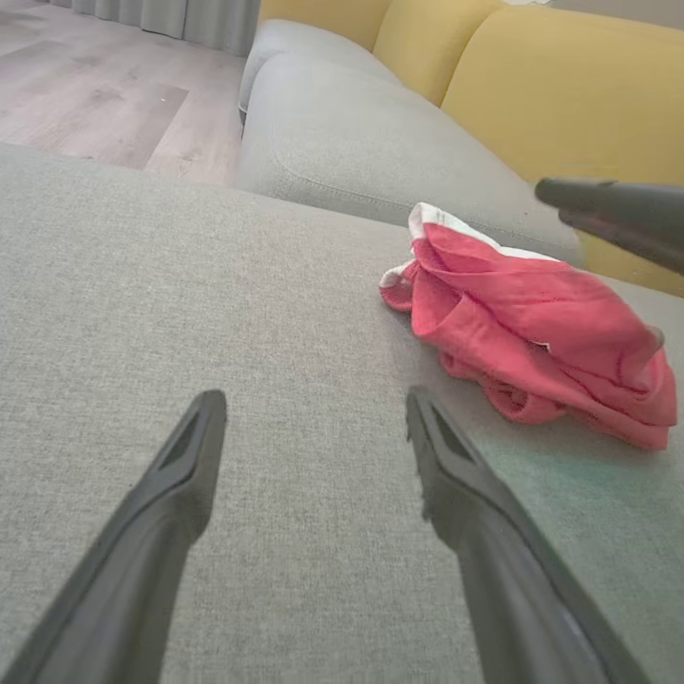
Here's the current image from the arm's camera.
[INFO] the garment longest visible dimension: 18.1cm
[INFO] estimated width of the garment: 9.0cm
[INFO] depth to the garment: 24.0cm
